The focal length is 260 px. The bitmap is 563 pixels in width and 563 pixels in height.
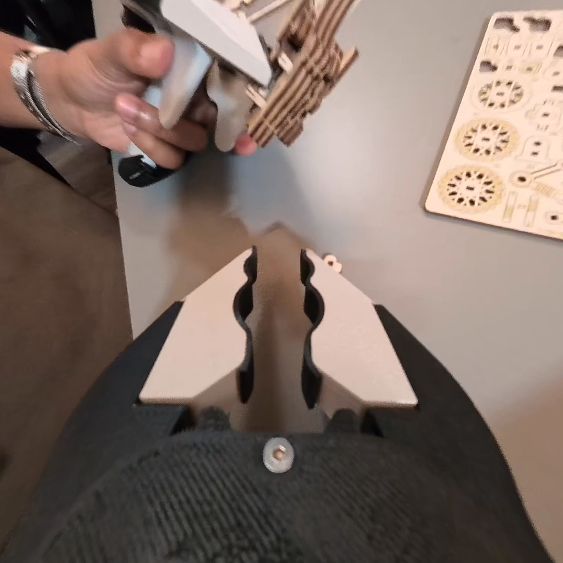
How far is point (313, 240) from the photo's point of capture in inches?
6.88

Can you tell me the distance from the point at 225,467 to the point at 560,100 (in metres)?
0.251

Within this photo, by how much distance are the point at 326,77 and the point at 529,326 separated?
0.489 ft

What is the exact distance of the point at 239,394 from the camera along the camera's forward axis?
0.243ft

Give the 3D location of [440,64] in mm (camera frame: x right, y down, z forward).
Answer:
(116, -159, 187)

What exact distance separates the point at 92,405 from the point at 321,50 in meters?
0.124

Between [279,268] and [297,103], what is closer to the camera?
[297,103]

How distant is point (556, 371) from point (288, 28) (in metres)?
0.183

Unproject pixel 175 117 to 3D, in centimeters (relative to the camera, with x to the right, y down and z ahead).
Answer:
(-5.6, -8.6, 13.5)

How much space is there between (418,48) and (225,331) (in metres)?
0.258

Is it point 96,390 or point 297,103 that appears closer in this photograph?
point 96,390

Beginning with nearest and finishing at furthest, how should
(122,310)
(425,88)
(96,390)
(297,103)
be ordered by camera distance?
1. (96,390)
2. (297,103)
3. (425,88)
4. (122,310)

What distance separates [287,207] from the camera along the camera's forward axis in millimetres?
188

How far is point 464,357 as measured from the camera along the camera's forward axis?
5.27 inches

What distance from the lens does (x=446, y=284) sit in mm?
145

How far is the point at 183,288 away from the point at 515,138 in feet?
0.766

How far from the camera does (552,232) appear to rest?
13.6cm

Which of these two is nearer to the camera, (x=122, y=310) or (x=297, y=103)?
(x=297, y=103)

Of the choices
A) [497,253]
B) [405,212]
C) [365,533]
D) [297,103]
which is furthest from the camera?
[405,212]

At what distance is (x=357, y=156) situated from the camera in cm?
18.4

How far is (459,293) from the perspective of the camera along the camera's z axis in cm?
14.3

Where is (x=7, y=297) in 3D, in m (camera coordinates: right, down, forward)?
(-0.191, 0.011, 0.183)

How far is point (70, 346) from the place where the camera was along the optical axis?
19.6 cm
